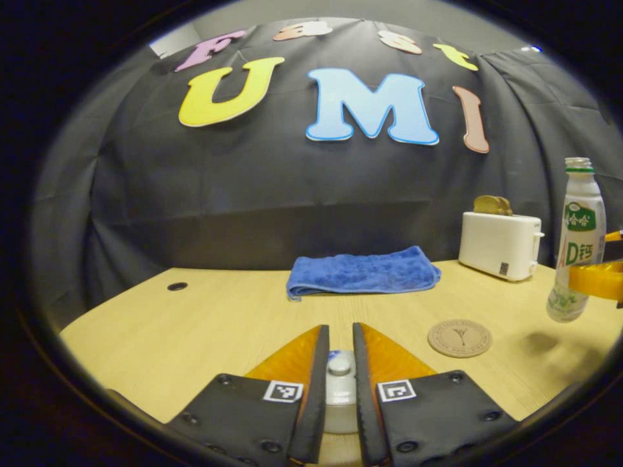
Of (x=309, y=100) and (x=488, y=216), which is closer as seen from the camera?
(x=488, y=216)

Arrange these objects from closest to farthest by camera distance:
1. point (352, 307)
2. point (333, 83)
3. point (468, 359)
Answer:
1. point (468, 359)
2. point (352, 307)
3. point (333, 83)

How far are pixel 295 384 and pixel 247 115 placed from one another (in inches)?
26.54

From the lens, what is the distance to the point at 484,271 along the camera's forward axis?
406 mm

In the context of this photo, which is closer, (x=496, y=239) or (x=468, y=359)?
(x=468, y=359)

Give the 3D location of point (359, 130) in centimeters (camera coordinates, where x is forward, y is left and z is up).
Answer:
(51.0, -12.2, 33.0)

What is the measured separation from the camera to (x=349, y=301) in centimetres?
38.8

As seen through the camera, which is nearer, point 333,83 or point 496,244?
point 496,244

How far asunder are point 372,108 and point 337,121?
11.8 cm

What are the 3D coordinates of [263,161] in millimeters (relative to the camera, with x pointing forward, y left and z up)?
(536, 136, 221)

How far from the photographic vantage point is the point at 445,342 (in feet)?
0.649

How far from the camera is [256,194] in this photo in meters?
0.547

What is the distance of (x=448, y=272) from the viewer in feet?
1.512

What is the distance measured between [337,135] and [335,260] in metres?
0.389

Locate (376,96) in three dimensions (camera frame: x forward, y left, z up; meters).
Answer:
(0.485, -0.175, 0.474)

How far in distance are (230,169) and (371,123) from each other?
422 mm

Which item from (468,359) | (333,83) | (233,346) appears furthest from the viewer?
(333,83)

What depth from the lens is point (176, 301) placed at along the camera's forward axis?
14.96 inches

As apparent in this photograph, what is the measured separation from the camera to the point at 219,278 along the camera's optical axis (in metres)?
0.541

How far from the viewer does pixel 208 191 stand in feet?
1.778

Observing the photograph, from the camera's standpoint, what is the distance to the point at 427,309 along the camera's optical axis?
1.013ft

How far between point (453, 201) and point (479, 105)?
1.727 ft

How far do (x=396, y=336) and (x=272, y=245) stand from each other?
420 millimetres
